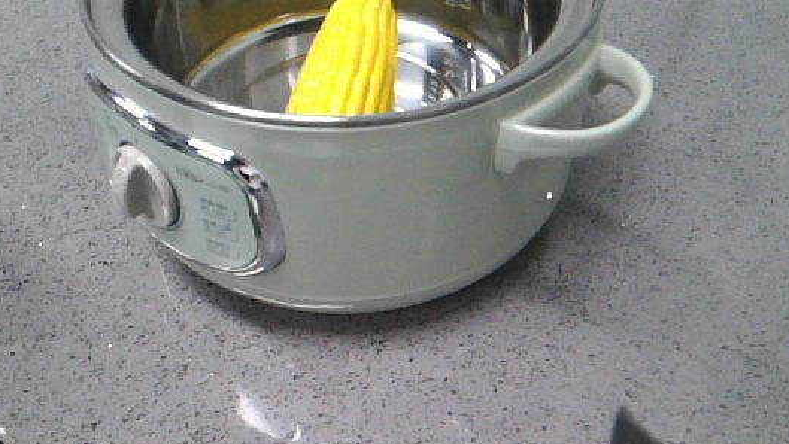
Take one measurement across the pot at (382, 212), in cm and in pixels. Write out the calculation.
Physical size ≈ 22.9 cm
Edges: (97, 132), (628, 132)
Size in the image = 628 - 97 = 531 px
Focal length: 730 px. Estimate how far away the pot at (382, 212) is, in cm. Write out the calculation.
Depth = focal length * physical size / size in the image = 730 * 22.9 / 531 = 31.5 cm
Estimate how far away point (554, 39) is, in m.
0.30
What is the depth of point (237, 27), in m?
0.43
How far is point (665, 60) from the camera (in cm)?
51.3
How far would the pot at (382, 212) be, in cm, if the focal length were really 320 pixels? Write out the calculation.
Depth = focal length * physical size / size in the image = 320 * 22.9 / 531 = 13.8 cm
